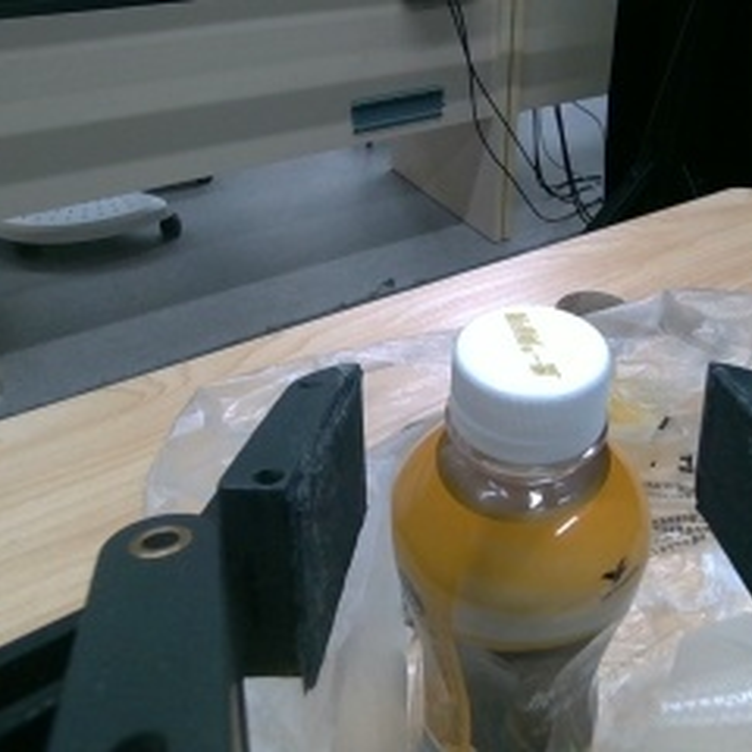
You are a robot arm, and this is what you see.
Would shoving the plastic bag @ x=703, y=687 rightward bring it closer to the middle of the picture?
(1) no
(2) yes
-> 1
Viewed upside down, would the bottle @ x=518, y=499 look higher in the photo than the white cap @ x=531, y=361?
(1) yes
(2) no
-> 1
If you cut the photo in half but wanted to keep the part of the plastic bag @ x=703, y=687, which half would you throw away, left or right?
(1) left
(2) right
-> 1
